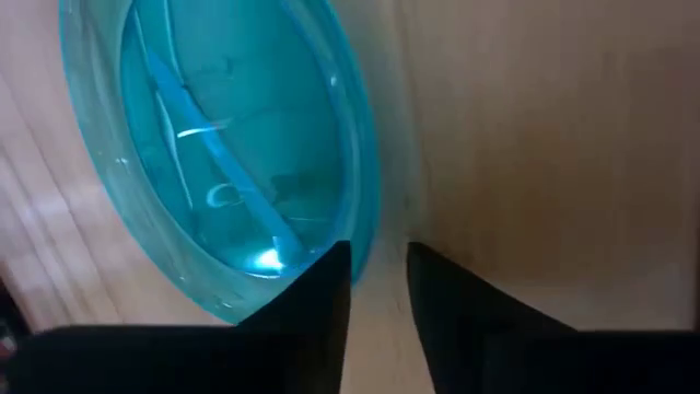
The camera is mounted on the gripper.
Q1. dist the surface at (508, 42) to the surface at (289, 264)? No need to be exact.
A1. around 99 mm

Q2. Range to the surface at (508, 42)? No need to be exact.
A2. around 75 mm

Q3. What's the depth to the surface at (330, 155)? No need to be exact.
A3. around 105 mm

